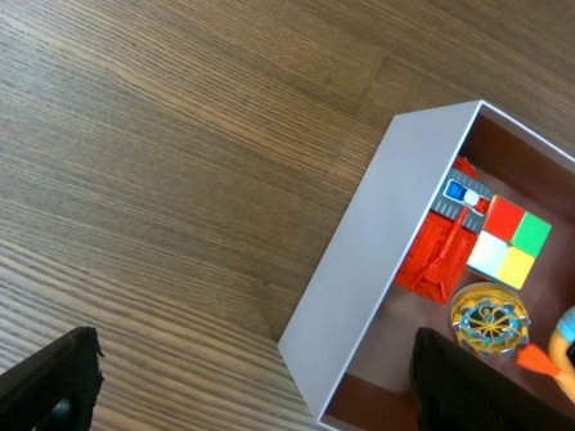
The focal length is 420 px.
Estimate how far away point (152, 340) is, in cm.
28.9
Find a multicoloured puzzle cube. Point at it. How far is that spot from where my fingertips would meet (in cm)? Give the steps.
Where the fingertips would meet: pixel (254, 348), depth ~ 9.5 cm
Multicoloured puzzle cube: pixel (516, 230), depth ~ 26.9 cm
Forward = object depth - fingertip depth = 26.9 - 9.5 = 17.4 cm
Right of the fingertips ~ 16.8 cm
Down from the fingertips ~ -1.4 cm
Distance = sqrt(forward**2 + right**2 + down**2) = sqrt(17.4**2 + 16.8**2 + (-1.4)**2) = 24.2 cm
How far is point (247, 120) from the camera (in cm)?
28.4
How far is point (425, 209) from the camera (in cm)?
21.2
